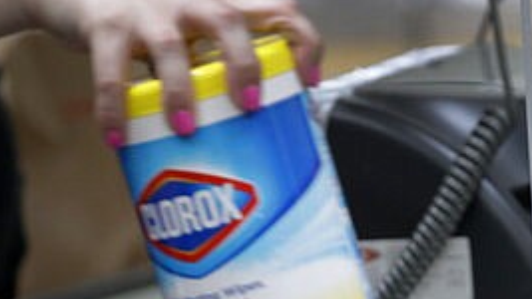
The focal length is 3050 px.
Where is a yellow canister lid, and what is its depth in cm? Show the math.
Pixel: (210, 76)
Edge pixels: (126, 104), (289, 50)
Size in the image = √((289 - 126)² + (104 - 50)²) = 172 px
True size ≈ 8.6 cm
Depth = focal length × true size / size in the image = 3050 × 8.6 / 172 = 152.5 cm
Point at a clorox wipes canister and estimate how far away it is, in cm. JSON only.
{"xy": [260, 266], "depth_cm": 154.8}
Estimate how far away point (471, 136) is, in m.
2.024
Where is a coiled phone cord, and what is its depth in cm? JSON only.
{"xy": [443, 210], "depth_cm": 200.1}
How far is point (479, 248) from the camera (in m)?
2.003
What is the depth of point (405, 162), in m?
2.040
